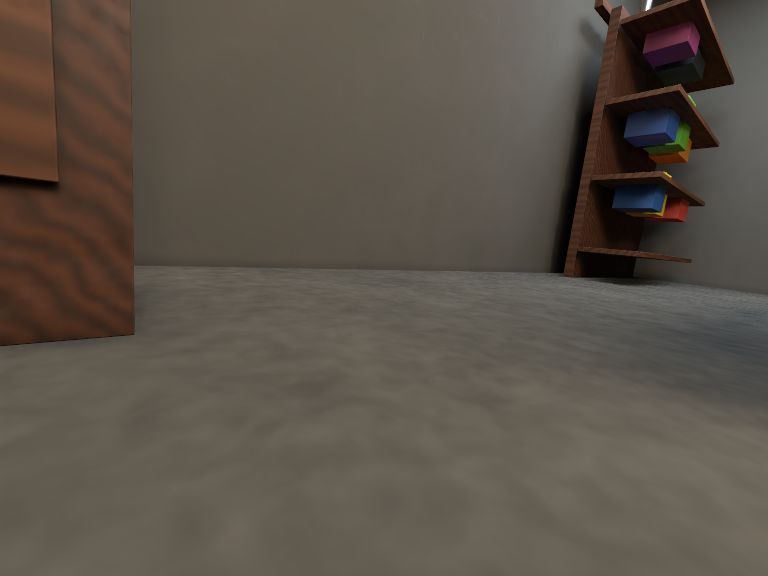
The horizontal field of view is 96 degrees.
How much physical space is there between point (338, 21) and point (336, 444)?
1.457 metres

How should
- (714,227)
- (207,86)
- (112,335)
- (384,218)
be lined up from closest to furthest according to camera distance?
(112,335)
(207,86)
(384,218)
(714,227)

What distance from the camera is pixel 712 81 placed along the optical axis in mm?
2570

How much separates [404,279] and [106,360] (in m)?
1.017

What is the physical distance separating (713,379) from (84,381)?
78.1 centimetres

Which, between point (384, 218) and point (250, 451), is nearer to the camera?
point (250, 451)

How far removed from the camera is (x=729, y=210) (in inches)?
108.60

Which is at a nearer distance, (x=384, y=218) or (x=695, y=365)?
(x=695, y=365)

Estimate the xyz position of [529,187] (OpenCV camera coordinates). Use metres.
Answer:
(0.932, -0.644, 2.200)

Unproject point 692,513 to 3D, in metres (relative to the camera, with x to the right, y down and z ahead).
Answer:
(0.203, 0.149, 0.226)

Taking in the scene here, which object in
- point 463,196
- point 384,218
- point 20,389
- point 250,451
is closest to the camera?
point 250,451

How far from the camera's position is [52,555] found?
6.23 inches

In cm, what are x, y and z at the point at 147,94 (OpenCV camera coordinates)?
(-64.9, -53.1, 94.2)

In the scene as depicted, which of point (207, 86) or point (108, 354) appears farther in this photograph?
point (207, 86)

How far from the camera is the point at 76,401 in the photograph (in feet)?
0.929

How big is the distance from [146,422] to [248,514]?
0.132 metres

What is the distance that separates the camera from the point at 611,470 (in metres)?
0.263

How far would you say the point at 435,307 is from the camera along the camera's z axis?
826 mm

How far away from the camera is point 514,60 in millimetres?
1880

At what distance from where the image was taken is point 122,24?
38.4 cm

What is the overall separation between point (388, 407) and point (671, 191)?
2.828m

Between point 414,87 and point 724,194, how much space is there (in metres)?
2.921

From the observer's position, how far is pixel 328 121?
1.280m
